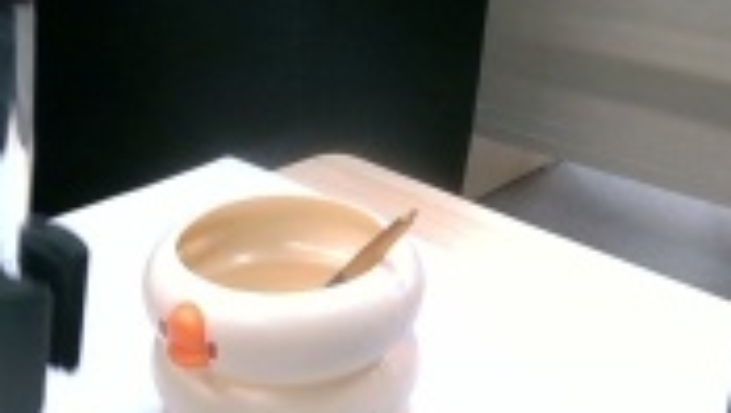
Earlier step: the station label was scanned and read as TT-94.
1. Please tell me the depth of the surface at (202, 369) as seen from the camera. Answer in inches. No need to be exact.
12 inches
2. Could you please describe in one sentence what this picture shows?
A rounded cream-coloured container with a small orange detail and a thin, pointed item sticking out of it stands on a white surface, with a dark panel behind.
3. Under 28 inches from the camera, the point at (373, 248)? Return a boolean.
True
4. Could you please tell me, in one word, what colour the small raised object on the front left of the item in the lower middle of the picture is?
Orange
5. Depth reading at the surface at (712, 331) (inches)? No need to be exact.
19 inches
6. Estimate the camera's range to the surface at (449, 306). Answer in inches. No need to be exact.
19 inches
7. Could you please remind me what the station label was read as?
The station label was read as TT-94.
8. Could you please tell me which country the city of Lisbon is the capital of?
Portugal
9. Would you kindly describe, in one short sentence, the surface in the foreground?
It is a bright white, flat tabletop.
